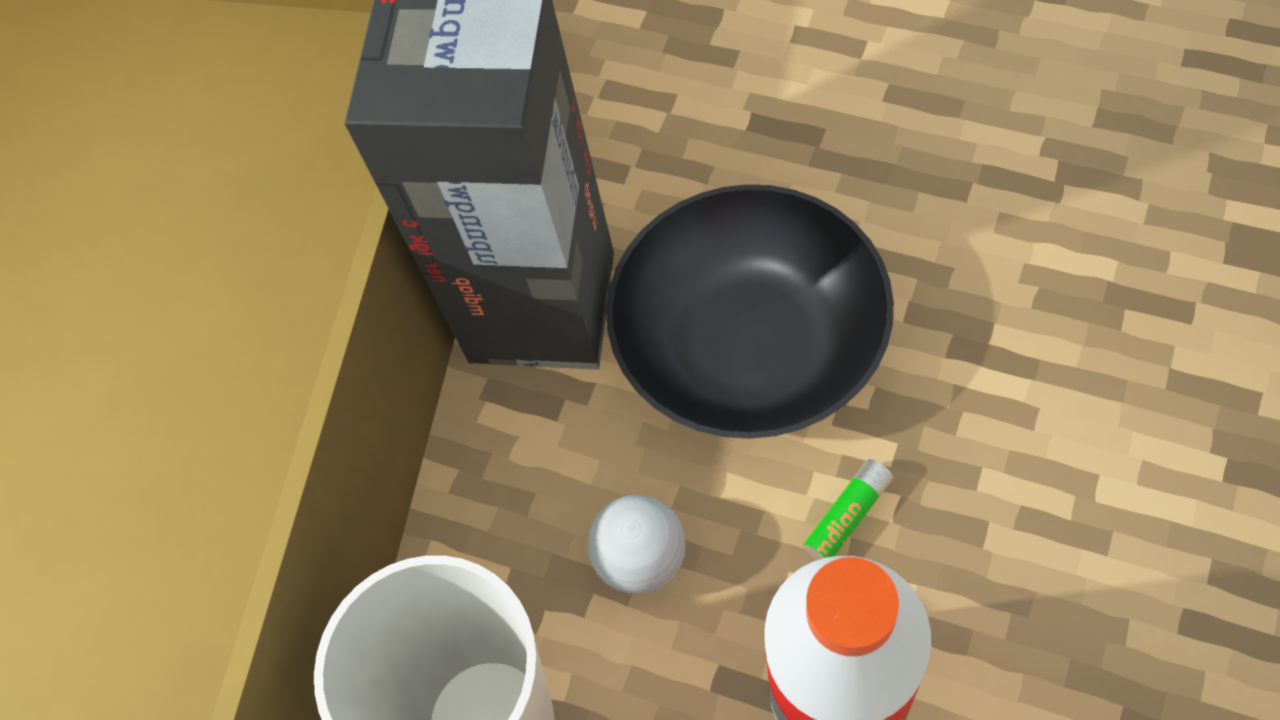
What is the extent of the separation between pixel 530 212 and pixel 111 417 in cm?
27.4

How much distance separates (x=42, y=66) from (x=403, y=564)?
44.3 centimetres

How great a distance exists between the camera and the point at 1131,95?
675 millimetres

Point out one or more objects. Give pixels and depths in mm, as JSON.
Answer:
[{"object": "battery", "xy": [848, 510], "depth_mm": 582}, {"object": "box", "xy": [488, 174], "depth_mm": 491}]

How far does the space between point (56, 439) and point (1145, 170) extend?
55.4 cm

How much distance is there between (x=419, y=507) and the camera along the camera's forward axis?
61.9cm

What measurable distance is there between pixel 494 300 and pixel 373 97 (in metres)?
0.13

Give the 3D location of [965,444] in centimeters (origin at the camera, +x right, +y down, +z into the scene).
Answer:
(14.8, 3.9, 60.4)

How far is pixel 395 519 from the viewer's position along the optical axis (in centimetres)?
60.2

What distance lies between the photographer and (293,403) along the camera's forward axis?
2.122 feet

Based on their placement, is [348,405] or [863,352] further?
[863,352]

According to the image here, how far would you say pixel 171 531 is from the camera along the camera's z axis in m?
0.62

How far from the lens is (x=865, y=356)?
0.60 m

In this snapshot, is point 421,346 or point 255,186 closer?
point 421,346

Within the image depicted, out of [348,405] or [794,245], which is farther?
[794,245]

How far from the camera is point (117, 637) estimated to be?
0.60 m

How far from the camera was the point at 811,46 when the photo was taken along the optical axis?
27.95 inches

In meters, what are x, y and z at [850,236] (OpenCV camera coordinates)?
(0.099, -0.058, 0.623)
